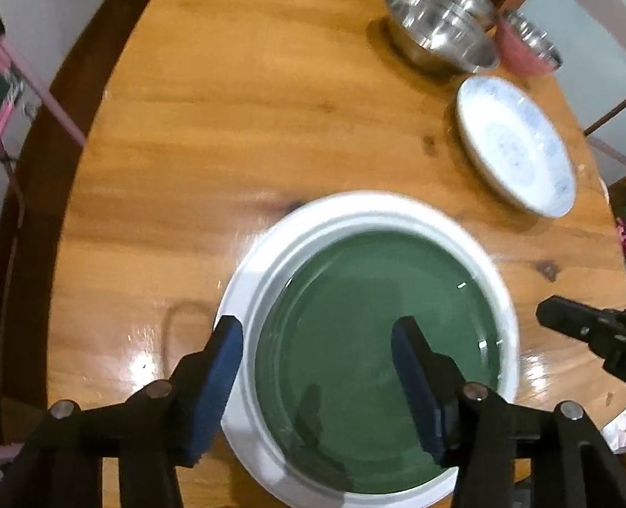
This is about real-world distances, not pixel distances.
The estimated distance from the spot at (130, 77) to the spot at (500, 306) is 360 mm.
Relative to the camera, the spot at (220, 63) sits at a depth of 262 mm.
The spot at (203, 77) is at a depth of 253 mm.
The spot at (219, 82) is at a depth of 255 mm.
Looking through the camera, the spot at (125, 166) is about 214 mm away.
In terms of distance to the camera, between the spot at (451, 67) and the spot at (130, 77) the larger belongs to the spot at (451, 67).
